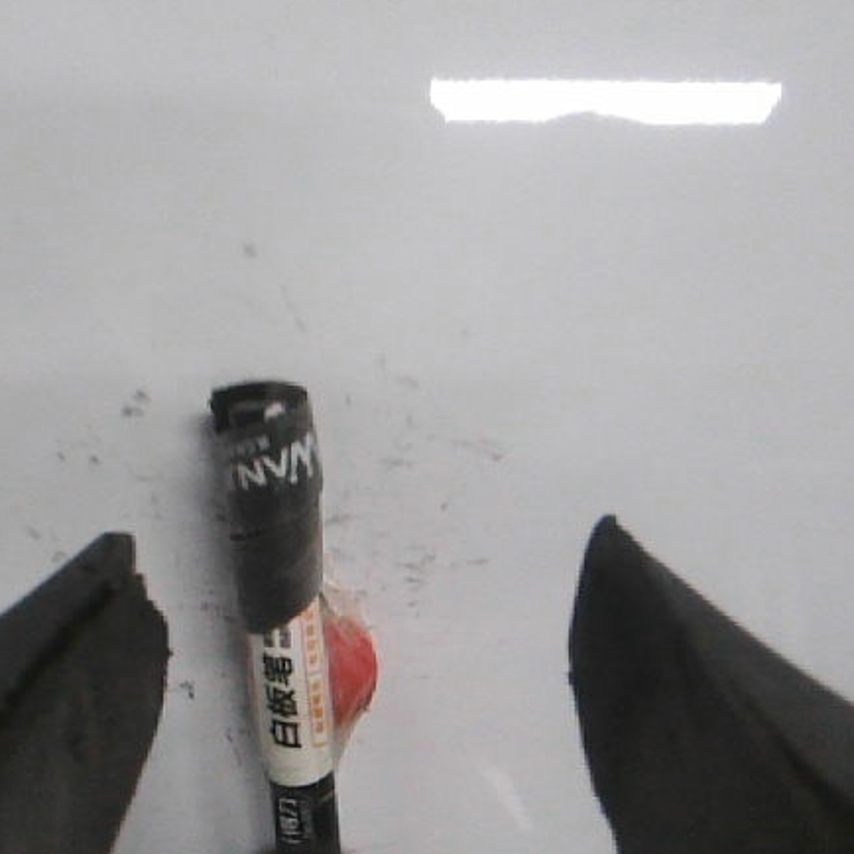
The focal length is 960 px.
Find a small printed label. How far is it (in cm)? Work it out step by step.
Location: (286, 658)
Edge pixels: (256, 698), (326, 690)
Size in the image = √((326 − 256)² + (698 − 690)²) = 70 px
Physical size ≈ 1.5 cm
Distance = focal length × physical size ÷ size in the image = 960 × 1.5 ÷ 70 = 20.6 cm
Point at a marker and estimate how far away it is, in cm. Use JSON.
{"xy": [264, 427], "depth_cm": 19.3}
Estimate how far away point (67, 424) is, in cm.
21.8
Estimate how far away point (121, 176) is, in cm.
20.3
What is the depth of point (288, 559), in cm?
19.9
